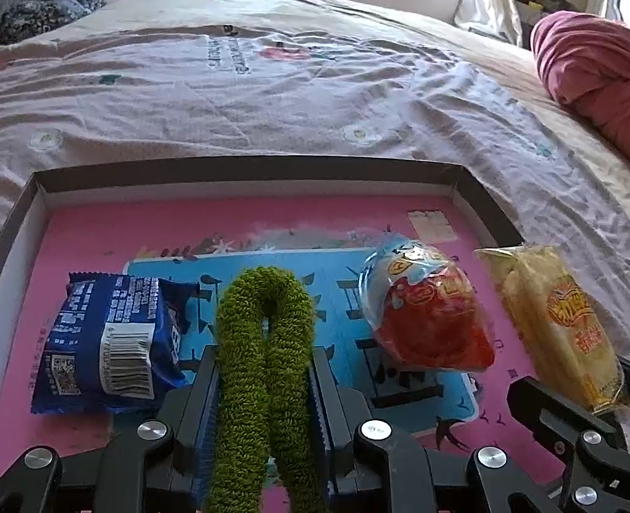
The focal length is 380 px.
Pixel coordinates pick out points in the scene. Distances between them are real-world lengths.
> What's the straight distance from the spot at pixel [449, 245] over to the spot at pixel [352, 68]?
13 inches
> How far is the spot at pixel [353, 77] from where the picture was taken?
17 inches
> Can you tell if the spot at pixel [244, 217] is more than 3.7 inches away from the camera? Return a boolean.
True
> what is distance of the spot at pixel [449, 245] to the camera
10 inches
> What distance separates the spot at pixel [555, 472] from the camera?
6 inches
> the spot at pixel [176, 9] vs the spot at pixel [352, 68], which is further away
The spot at pixel [176, 9]
> In this picture, how far from the camera is the spot at pixel [527, 75]?
32 inches
> how far is it the spot at pixel [176, 9] to the spot at pixel [555, 472]
43 inches
